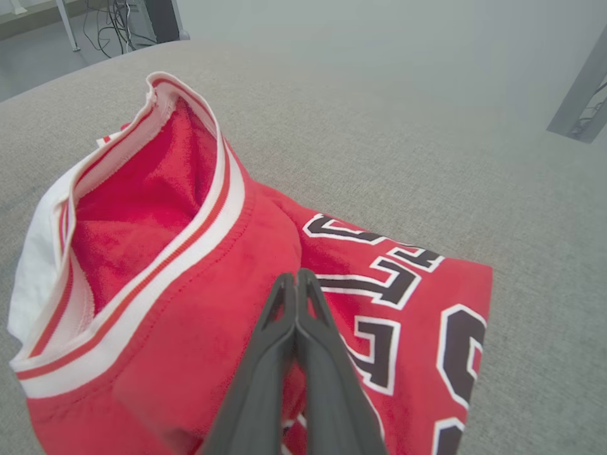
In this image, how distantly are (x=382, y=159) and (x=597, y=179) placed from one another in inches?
6.21

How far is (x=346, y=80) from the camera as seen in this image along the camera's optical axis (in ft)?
1.19

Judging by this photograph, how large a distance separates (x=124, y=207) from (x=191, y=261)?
6.9cm

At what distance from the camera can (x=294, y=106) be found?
11.91 inches

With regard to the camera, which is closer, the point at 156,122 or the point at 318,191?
the point at 156,122

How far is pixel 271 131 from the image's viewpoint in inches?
10.46

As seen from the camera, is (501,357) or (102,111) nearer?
(501,357)

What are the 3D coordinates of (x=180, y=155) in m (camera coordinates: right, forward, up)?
(-0.063, 0.156, 0.037)

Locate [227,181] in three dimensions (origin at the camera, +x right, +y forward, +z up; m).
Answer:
(-0.032, 0.130, 0.019)

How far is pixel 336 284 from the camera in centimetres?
13.0

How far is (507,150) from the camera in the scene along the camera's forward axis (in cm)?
24.8

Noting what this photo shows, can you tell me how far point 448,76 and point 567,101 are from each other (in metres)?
0.18

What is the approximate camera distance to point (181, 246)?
109 mm

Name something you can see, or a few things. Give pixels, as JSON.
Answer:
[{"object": "red fabric", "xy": [191, 304]}]

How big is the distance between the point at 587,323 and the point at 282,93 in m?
0.30

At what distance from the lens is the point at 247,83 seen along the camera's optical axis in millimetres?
352

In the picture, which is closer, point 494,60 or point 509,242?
point 509,242

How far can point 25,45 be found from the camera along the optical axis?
1226mm
